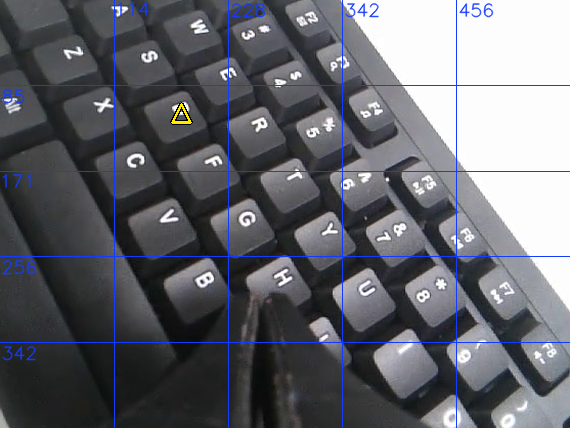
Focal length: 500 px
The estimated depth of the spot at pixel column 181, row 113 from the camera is 15 cm.
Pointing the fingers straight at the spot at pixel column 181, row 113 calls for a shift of 2 cm left and 5 cm up.
